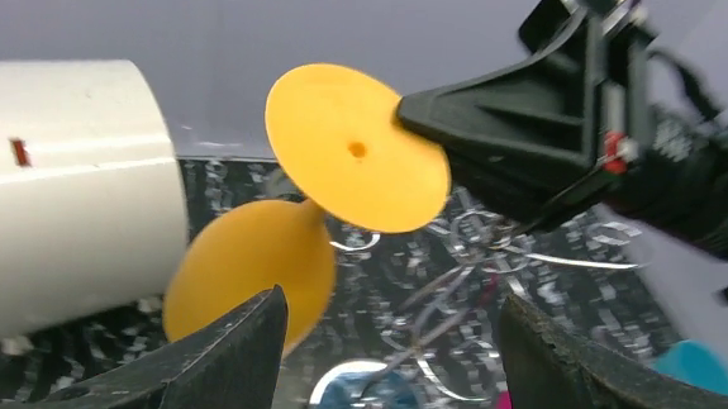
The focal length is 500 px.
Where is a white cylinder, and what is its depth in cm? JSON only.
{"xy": [94, 222], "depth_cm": 39.3}
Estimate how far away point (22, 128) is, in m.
0.365
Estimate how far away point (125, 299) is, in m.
0.481
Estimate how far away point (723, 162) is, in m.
0.233
